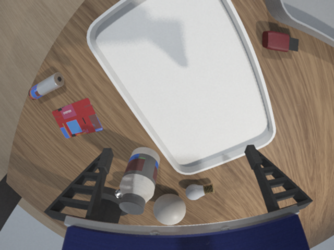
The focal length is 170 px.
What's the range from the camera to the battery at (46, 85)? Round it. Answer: 0.18 m
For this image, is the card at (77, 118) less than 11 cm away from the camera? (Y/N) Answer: N
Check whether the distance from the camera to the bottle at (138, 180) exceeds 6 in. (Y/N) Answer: Y
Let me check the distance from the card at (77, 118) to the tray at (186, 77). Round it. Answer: 0.17 m
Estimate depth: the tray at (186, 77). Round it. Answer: 0.18 m
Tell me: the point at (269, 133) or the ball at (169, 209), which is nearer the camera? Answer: the point at (269, 133)
